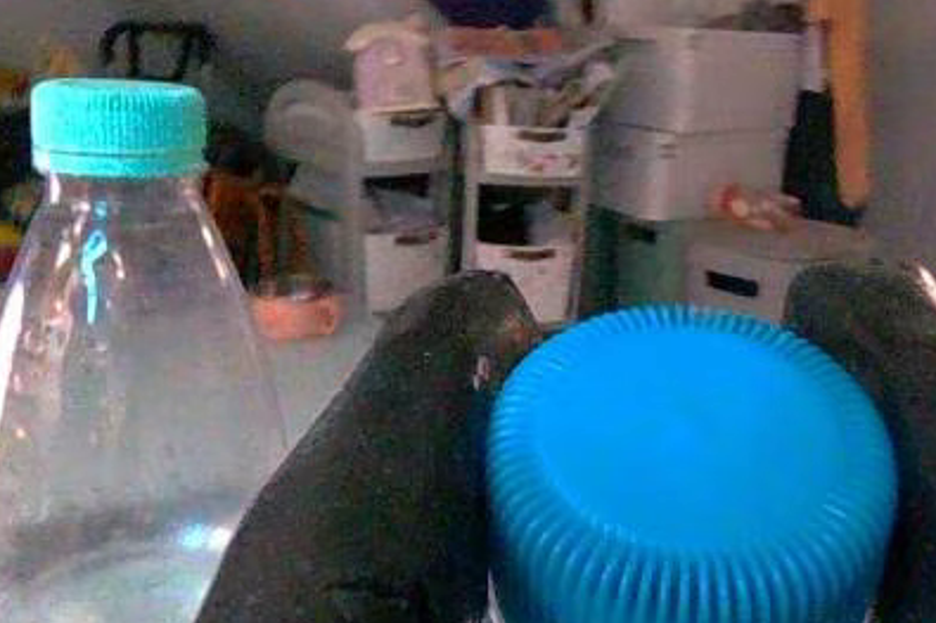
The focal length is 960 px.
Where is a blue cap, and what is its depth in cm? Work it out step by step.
Position in the image: (693, 472)
Edge pixels: (494, 519), (892, 519)
Span in pixels = 892 - 494 = 398 px
True span ≈ 2.7 cm
Distance = focal length * true span / span in pixels = 960 * 2.7 / 398 = 6.5 cm
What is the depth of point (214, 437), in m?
0.168
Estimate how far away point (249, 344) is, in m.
0.181
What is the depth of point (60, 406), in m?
0.157
